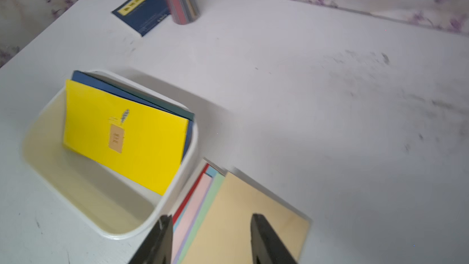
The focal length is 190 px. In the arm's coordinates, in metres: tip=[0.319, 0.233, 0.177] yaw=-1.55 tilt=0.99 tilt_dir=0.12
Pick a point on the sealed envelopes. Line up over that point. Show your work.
Sealed envelopes: at (199, 212)
Going straight down, the gripper lands at: (227, 230)
Offset right in the image: about -0.037 m
Offset up in the image: about 0.020 m
Image right, in the arm's axes = (cos(yaw), sin(yaw)) = (cos(-1.55), sin(-1.55)) = (0.021, -1.000)
Image up, in the arm's axes = (-sin(yaw), cos(yaw)) = (1.000, 0.021)
Move = offset right * image right + offset up * image up = -0.037 * (0.021, -1.000) + 0.020 * (1.000, 0.021) = (0.019, 0.037) m
Target = tip + move = (0.319, 0.233) + (0.019, 0.037) = (0.338, 0.270) m
Length of the move = sqrt(0.019^2 + 0.037^2) = 0.042 m
Lined up before the move (within 0.02 m)? 0.042 >= 0.02, so no
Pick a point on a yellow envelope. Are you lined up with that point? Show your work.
Yellow envelope: at (146, 147)
Going straight down, the gripper lands at: (227, 230)
Offset right in the image: about -0.104 m
Offset up in the image: about 0.091 m
Image right, in the arm's axes = (cos(yaw), sin(yaw)) = (cos(-1.55), sin(-1.55)) = (0.021, -1.000)
Image up, in the arm's axes = (-sin(yaw), cos(yaw)) = (1.000, 0.021)
Move = offset right * image right + offset up * image up = -0.104 * (0.021, -1.000) + 0.091 * (1.000, 0.021) = (0.089, 0.106) m
Target = tip + move = (0.319, 0.233) + (0.089, 0.106) = (0.408, 0.339) m
Length of the move = sqrt(0.089^2 + 0.106^2) = 0.138 m
Lined up (within 0.02 m)? 0.138 >= 0.02, so no
